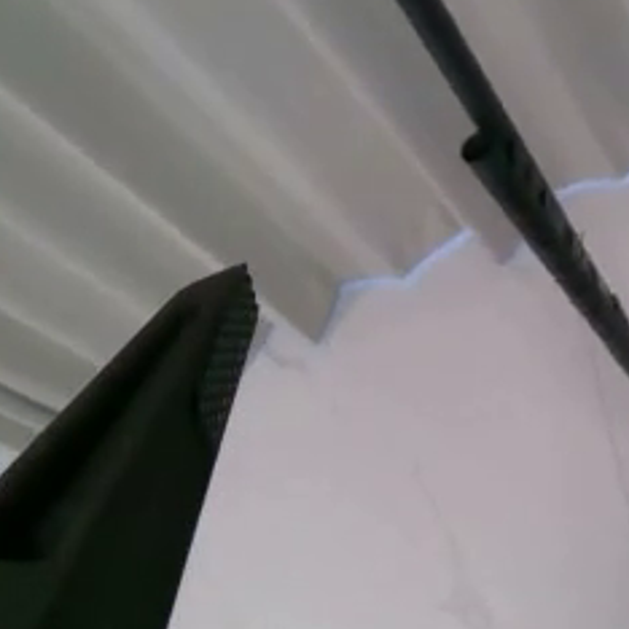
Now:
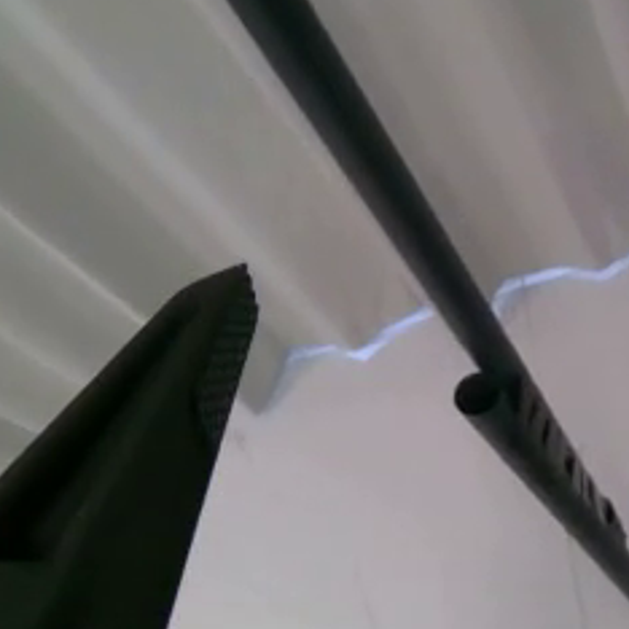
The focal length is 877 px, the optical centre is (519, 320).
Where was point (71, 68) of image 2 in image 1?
[130, 14]
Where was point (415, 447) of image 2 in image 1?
[461, 353]
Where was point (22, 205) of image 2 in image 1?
[96, 148]
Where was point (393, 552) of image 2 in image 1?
[448, 444]
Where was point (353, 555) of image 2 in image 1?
[412, 451]
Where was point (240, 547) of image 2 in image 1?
[310, 456]
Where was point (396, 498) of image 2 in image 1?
[447, 398]
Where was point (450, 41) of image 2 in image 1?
out of view
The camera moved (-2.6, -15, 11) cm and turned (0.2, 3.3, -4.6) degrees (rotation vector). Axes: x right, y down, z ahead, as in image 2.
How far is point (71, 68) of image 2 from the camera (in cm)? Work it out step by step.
Match in image 1: (130, 14)
Lens distortion: too large to triangulate
Depth ~ 98.4 cm
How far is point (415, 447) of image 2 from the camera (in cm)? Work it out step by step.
Match in image 1: (461, 353)
Lens distortion: small
With the camera's turn undone = (461, 353) rotated by (-0.2, -3.3, 4.6) degrees = (407, 349)
Parallax in y = 349 - 447 = -98 px
Pixels from centre = 349 - 320 = 29 px
Depth = (focal length * move down - pixels from centre * move ahead) / parallax = (877 * (-15) - 29 * 11) / (-98) = (-13155 - 319) / (-98) = -13474 / (-98) = 137.5 cm
